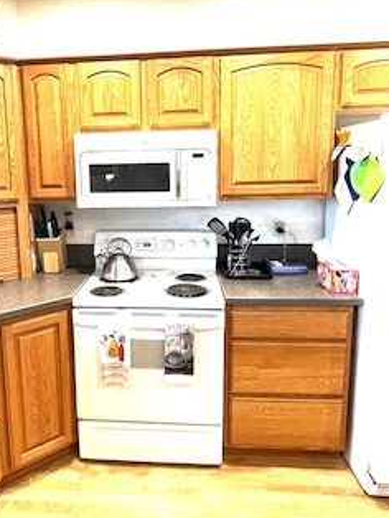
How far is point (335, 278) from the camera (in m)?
2.01
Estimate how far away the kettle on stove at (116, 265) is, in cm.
231.8
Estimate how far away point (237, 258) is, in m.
2.38
